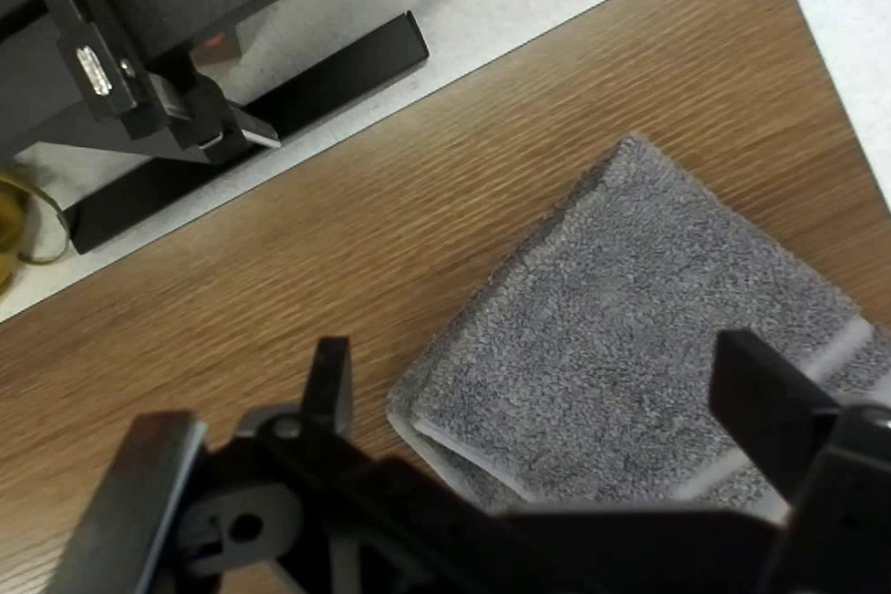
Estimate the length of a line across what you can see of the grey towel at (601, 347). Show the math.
Physical span ≈ 17.7 cm
Endpoints: (505, 262), (767, 496)
Apparent span = sqrt((767 - 505)^2 + (496 - 262)^2) = 351 px
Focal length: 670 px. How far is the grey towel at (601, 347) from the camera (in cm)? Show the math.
Distance from the camera = focal length * physical span / apparent span = 670 * 17.7 / 351 = 33.8 cm
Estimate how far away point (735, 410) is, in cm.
15.0
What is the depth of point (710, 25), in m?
0.319
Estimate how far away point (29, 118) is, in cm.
29.7
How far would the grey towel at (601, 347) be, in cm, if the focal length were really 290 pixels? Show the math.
Distance from the camera = focal length * physical span / apparent span = 290 * 17.7 / 351 = 14.6 cm
